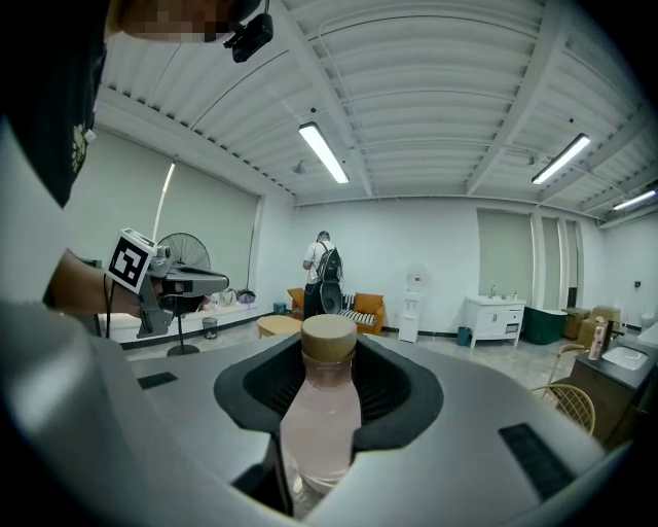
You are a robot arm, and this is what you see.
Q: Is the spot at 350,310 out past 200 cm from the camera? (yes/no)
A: Yes
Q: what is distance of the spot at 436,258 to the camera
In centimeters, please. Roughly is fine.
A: About 257 cm
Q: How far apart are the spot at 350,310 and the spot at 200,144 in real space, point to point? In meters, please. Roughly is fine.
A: About 3.83 m
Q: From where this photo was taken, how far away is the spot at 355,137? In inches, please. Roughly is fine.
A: About 67 in
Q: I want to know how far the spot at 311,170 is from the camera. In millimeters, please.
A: About 2620 mm
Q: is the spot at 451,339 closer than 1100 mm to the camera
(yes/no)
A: No
